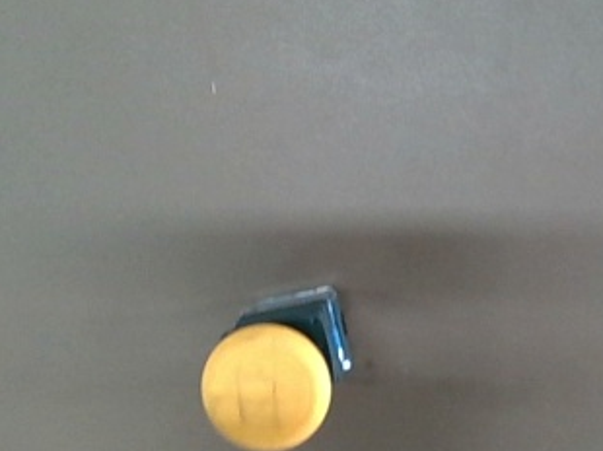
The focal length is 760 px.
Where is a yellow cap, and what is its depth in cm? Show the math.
Pixel: (267, 389)
Edges: (203, 387), (331, 387)
Apparent size = 331 − 203 = 128 px
Real size ≈ 3.8 cm
Distance = focal length × real size ÷ apparent size = 760 × 3.8 ÷ 128 = 22.6 cm
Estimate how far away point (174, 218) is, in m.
0.30
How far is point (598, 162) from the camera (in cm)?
29.4
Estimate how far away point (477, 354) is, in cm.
30.0
